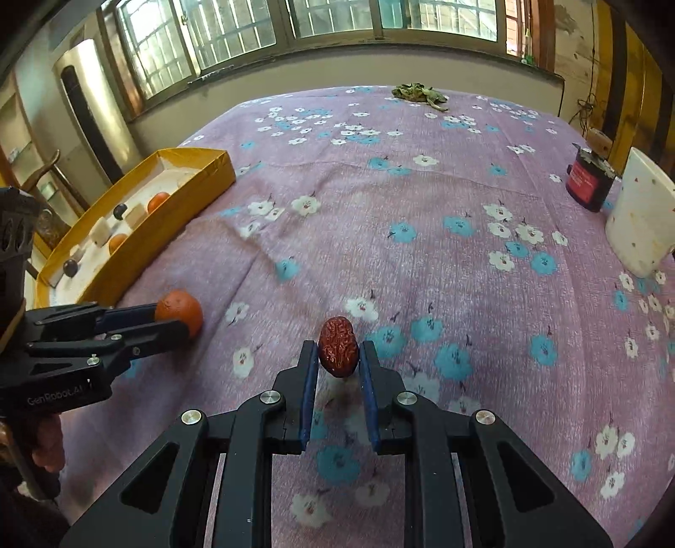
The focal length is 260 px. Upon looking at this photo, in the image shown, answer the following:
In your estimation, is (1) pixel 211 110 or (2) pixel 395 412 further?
(1) pixel 211 110

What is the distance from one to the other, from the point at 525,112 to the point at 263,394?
66.8 cm

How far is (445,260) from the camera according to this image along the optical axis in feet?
0.552

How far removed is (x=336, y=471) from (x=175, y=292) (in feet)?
0.485

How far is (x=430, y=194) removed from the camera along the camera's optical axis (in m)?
0.212

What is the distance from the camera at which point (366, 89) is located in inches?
18.40

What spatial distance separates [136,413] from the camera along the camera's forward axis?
12.7 cm

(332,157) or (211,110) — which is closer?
(332,157)

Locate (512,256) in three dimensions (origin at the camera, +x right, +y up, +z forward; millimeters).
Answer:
(133, 19, 162)

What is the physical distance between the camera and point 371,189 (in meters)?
0.226

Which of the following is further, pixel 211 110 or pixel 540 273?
pixel 211 110

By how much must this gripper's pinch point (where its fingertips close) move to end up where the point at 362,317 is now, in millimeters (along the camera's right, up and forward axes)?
(15, 15, 23)

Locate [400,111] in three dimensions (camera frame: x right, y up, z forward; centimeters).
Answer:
(10.9, 28.5, 35.9)

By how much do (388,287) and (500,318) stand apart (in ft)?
0.248

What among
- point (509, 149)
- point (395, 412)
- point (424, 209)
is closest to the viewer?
point (395, 412)

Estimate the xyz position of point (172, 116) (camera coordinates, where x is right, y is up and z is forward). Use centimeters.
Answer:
(-108.8, 111.0, 121.7)

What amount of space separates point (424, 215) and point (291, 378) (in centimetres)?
16.4

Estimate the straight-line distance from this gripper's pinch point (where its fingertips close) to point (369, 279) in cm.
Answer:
5.8

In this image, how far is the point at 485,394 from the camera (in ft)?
0.370

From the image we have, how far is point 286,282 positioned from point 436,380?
113mm

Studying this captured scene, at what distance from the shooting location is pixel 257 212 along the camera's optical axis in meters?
0.227

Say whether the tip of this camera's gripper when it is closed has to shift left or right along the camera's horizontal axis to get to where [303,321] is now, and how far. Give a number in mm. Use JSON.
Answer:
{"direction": "left", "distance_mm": 20}

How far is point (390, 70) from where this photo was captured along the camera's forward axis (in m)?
0.870

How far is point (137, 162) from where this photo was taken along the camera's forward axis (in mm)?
1319

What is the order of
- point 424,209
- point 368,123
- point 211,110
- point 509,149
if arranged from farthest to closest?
point 211,110 → point 368,123 → point 509,149 → point 424,209

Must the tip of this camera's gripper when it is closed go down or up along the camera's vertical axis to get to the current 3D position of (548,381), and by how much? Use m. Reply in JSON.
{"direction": "down", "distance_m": 0.022}

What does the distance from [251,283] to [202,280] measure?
4.9 cm
